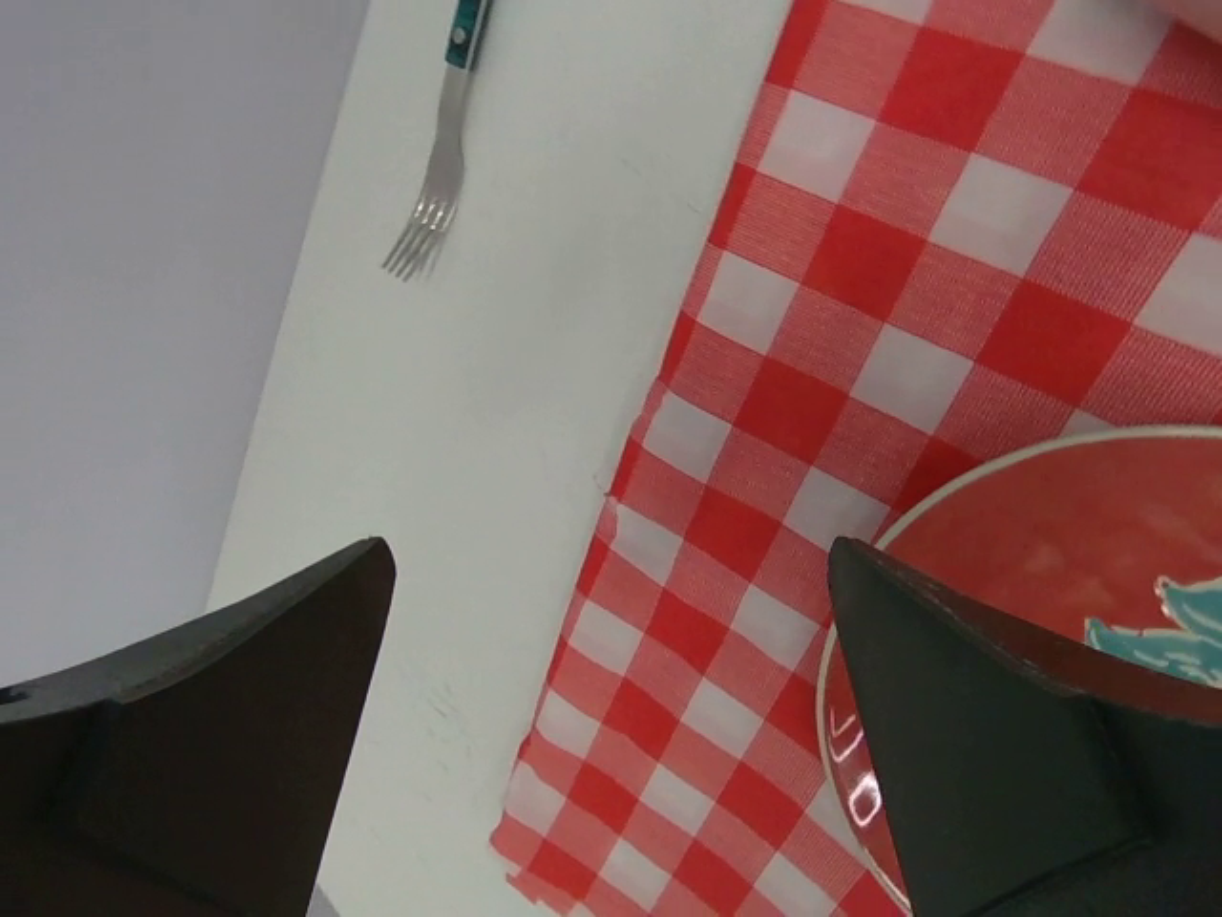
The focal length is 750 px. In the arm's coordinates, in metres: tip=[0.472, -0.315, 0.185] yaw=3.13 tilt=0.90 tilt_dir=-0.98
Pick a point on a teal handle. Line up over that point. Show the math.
Teal handle: at (461, 39)
Going straight down, the gripper lands at: (862, 453)
Offset right in the image ~ -0.181 m
Offset up in the image ~ 0.174 m
Image right, in the arm's axes = (cos(yaw), sin(yaw)) = (cos(3.13), sin(3.13)) = (-1.000, 0.012)
Image up, in the arm's axes = (-sin(yaw), cos(yaw)) = (-0.012, -1.000)
Move = offset right * image right + offset up * image up = -0.181 * (-1.000, 0.012) + 0.174 * (-0.012, -1.000) = (0.179, -0.176) m
Goal = tip + move = (0.472, -0.315) + (0.179, -0.176) = (0.651, -0.491) m
Distance to move = sqrt(0.179**2 + (-0.176)**2) = 0.251 m
Lined up to begin with (within 0.02 m)? 0.251 >= 0.02, so no
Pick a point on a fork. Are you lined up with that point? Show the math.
Fork: at (413, 253)
Going straight down, the gripper lands at: (862, 453)
Offset right in the image ~ -0.234 m
Offset up in the image ~ 0.086 m
Image right, in the arm's axes = (cos(yaw), sin(yaw)) = (cos(3.13), sin(3.13)) = (-1.000, 0.012)
Image up, in the arm's axes = (-sin(yaw), cos(yaw)) = (-0.012, -1.000)
Move = offset right * image right + offset up * image up = -0.234 * (-1.000, 0.012) + 0.086 * (-0.012, -1.000) = (0.233, -0.089) m
Goal = tip + move = (0.472, -0.315) + (0.233, -0.089) = (0.705, -0.404) m
Distance to move = sqrt(0.233**2 + (-0.089)**2) = 0.249 m
Lined up (within 0.02 m)? 0.249 >= 0.02, so no
